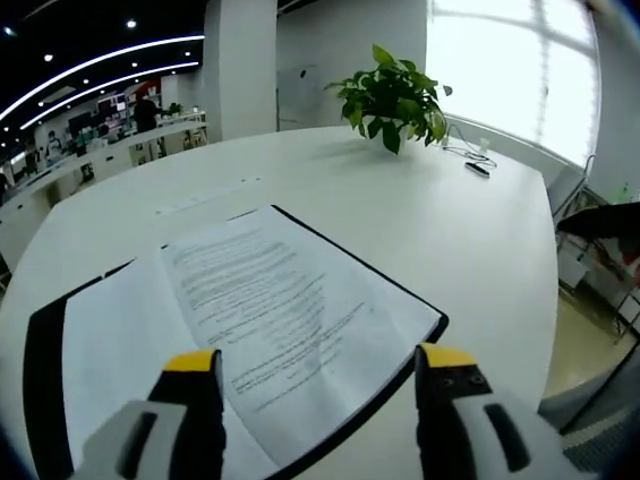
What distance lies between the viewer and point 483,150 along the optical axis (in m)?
1.220

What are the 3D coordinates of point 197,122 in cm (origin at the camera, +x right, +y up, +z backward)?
(-128.1, 123.3, -204.8)

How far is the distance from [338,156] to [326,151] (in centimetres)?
7.7

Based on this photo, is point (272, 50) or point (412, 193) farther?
point (272, 50)

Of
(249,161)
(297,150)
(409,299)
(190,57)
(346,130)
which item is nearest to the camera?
(409,299)

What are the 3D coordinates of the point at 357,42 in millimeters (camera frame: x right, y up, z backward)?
(445, 2336, -2075)

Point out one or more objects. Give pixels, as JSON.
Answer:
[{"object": "bright window", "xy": [509, 61]}, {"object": "grey chair", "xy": [633, 404]}]

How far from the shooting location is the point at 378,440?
11.8 cm

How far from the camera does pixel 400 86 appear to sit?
1.926ft

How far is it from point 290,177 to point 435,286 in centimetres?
38.7

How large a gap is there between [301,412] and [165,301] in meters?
0.173

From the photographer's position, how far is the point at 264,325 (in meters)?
0.190

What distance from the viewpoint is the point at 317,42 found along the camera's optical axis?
7.970ft

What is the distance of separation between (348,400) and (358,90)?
81.3cm

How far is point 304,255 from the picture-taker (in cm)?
27.2

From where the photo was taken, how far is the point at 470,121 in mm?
1660

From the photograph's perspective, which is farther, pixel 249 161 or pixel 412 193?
pixel 249 161

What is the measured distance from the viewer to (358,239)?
1.049 feet
